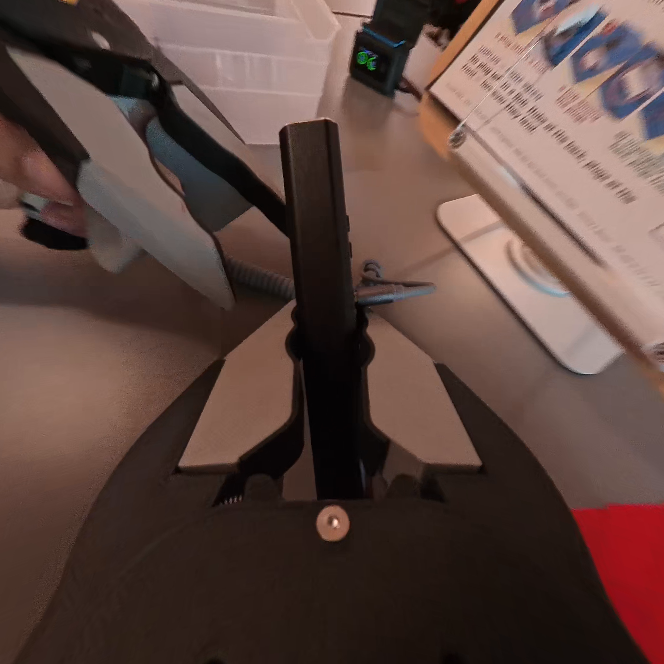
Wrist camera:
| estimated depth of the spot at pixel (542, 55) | 7.4 in |
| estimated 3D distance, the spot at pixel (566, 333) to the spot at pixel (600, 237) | 4.9 in |
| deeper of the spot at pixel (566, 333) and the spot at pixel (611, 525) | the spot at pixel (566, 333) |
